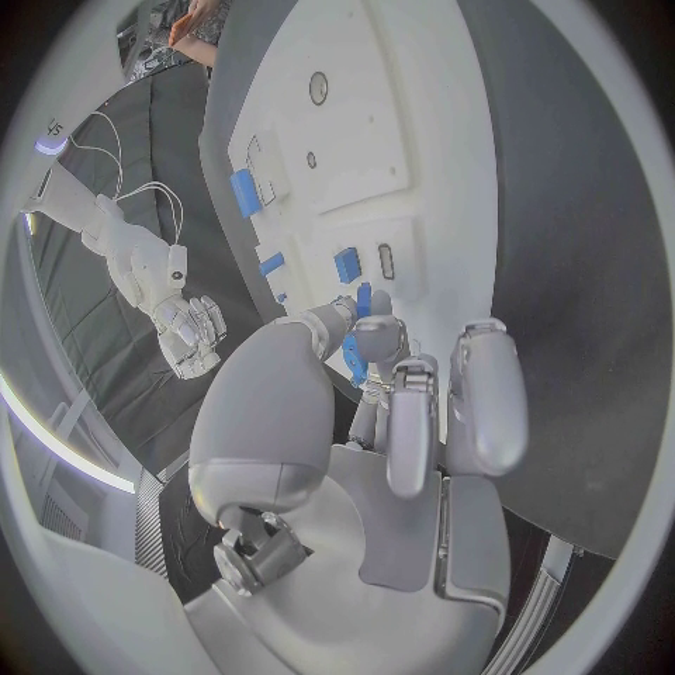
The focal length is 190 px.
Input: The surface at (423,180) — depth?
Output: 0.096 metres
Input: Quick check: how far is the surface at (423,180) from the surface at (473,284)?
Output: 0.062 metres
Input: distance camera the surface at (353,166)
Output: 0.118 metres
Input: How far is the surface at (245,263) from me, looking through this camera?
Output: 0.548 metres
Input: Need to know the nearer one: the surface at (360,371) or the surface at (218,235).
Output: the surface at (360,371)
